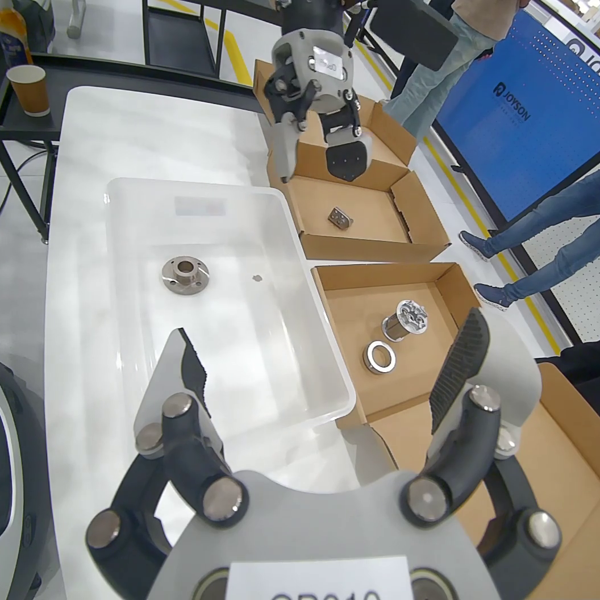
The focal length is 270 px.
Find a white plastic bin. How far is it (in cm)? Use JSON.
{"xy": [258, 330], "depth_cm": 36.1}
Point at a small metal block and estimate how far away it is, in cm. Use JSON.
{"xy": [337, 217], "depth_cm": 50.7}
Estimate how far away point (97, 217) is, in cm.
33.5
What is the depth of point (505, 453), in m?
0.074
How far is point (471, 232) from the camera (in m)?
1.914
